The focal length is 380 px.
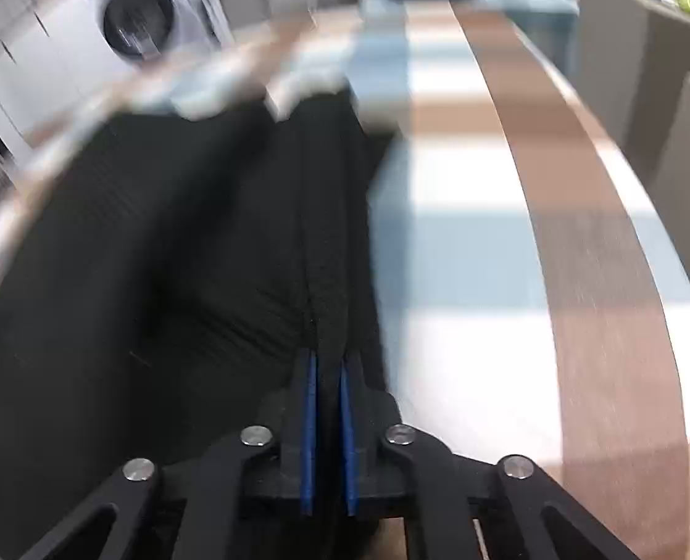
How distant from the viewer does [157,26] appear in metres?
1.422

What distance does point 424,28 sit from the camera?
0.349 metres

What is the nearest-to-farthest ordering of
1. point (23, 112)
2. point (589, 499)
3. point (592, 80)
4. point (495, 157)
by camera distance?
point (589, 499)
point (495, 157)
point (592, 80)
point (23, 112)

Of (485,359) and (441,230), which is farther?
(441,230)

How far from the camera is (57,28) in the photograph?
134.0 cm

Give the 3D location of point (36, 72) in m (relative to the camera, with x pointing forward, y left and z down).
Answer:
(1.561, 2.027, -1.369)

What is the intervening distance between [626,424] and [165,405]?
18.2 centimetres

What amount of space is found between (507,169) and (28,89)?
2.972 meters

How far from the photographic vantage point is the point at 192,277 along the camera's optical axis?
16.2 centimetres

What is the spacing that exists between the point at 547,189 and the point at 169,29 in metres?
1.965

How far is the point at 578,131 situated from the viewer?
204 mm

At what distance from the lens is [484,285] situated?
16.0 centimetres

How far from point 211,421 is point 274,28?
0.528 metres

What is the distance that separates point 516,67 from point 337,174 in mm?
221

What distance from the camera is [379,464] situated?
0.072 metres

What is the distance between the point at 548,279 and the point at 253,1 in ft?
5.475

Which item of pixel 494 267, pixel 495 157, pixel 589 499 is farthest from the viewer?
pixel 495 157

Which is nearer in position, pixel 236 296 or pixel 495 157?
pixel 236 296

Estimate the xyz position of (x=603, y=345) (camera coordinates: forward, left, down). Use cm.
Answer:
(12.8, -10.7, 2.7)

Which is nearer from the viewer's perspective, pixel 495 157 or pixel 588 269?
pixel 588 269

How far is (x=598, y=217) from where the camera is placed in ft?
0.535

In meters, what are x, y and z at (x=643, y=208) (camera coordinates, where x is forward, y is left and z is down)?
(0.159, -0.169, -0.038)

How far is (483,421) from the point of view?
127 mm
